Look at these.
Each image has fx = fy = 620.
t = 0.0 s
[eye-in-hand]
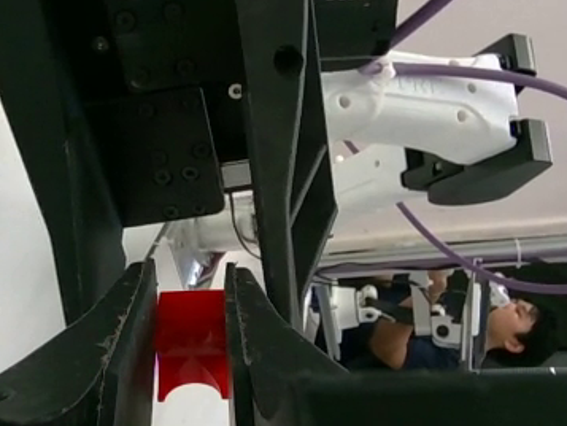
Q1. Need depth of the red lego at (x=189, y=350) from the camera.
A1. The red lego at (x=189, y=350) sits about 13.8 cm away.

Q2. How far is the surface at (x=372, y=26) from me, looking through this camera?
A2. Maybe 27.5 cm.

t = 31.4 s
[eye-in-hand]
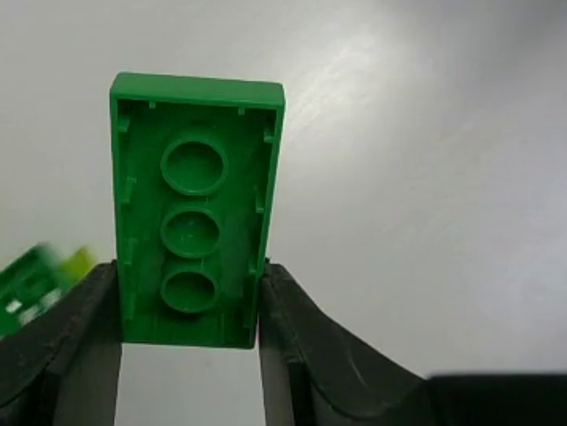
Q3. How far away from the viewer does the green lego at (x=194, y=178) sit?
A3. I'd say 12.2 cm.

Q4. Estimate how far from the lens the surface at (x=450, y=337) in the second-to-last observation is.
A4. That's 116.0 cm.

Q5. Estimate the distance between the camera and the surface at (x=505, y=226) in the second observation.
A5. The depth is 35.2 cm.

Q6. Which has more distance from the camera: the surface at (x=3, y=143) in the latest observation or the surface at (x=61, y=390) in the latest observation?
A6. I'd go with the surface at (x=3, y=143) in the latest observation.

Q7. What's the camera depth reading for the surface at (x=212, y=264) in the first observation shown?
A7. The surface at (x=212, y=264) in the first observation shown sits about 76.0 cm away.

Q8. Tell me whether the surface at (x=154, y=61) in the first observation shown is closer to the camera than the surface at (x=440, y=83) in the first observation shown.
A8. Yes

